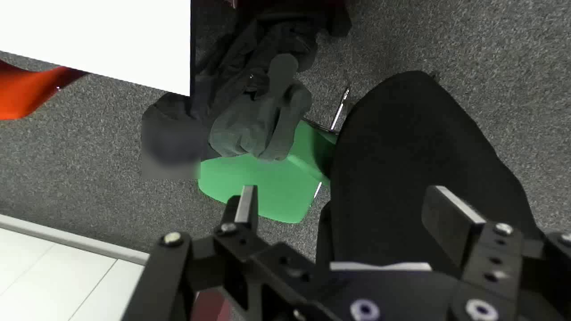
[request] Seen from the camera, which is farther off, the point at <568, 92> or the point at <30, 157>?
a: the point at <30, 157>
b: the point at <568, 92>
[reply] a
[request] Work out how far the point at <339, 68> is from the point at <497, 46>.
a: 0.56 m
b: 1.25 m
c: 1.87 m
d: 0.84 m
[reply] a
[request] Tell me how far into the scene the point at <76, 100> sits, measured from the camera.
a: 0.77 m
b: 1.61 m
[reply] b
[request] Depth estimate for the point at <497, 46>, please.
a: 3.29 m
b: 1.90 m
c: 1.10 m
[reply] c
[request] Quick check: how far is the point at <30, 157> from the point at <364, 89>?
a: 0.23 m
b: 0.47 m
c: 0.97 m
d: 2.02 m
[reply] d
